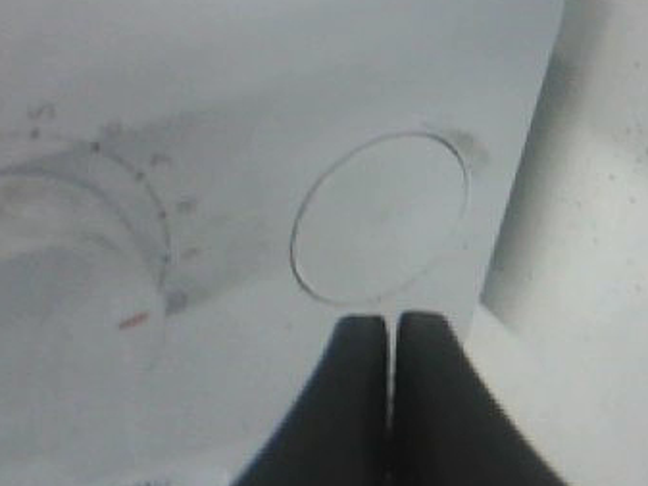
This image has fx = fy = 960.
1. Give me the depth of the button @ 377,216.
164 mm.
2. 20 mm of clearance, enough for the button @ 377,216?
No.
